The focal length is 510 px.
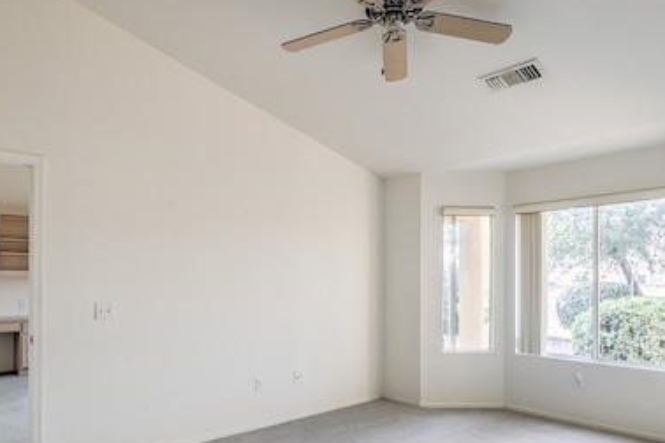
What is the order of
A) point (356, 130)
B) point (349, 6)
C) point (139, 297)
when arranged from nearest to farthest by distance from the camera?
point (349, 6), point (139, 297), point (356, 130)

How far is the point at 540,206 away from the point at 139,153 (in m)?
3.76

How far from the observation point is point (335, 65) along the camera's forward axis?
3.91 meters

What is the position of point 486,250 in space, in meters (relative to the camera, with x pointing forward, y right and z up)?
(5.47, 1.67, -0.33)

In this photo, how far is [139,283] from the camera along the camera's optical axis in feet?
12.9

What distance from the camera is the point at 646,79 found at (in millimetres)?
3405

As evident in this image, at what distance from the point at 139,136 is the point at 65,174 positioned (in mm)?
632

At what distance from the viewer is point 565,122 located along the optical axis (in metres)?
4.08

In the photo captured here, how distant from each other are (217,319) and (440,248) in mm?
2515

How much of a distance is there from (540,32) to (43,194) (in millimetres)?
3361

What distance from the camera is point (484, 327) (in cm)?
537

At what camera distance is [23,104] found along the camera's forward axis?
3.57 metres

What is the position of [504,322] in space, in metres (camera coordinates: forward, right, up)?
(5.31, 1.83, -1.09)

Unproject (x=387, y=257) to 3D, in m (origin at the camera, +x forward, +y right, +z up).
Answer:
(5.82, 0.64, -0.43)

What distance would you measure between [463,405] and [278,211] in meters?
2.82

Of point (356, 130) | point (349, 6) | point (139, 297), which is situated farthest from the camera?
point (356, 130)

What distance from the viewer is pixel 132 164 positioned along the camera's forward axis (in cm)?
399

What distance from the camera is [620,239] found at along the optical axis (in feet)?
15.3

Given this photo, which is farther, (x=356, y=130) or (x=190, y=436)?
(x=356, y=130)

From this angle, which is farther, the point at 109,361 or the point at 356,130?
the point at 356,130

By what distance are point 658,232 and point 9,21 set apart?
5.23 metres

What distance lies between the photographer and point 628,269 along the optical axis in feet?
15.0
